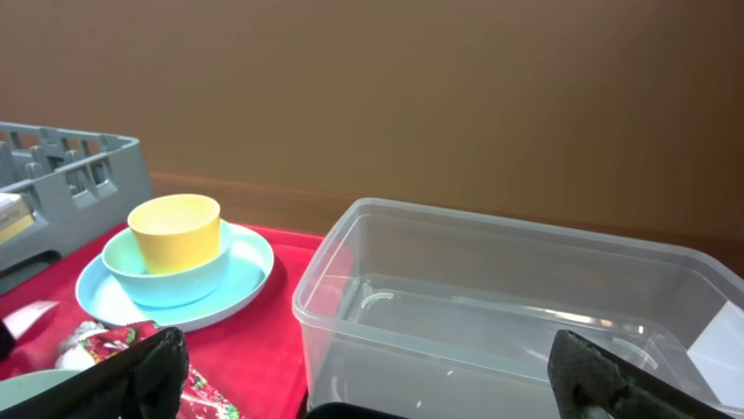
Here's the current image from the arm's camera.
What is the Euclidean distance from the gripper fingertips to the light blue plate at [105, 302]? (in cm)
~36.0 centimetres.
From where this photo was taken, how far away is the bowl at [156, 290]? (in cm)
~32.4 centimetres.
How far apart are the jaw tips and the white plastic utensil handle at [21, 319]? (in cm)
~38.9 centimetres.
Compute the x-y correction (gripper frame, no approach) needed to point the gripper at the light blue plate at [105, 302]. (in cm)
Left: 24.9 centimetres; down: 15.5 centimetres.
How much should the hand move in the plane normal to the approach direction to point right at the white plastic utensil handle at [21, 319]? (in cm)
Left: 30.6 centimetres; down: 15.4 centimetres.
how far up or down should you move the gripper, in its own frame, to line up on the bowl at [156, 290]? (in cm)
Down: 12.8 centimetres.
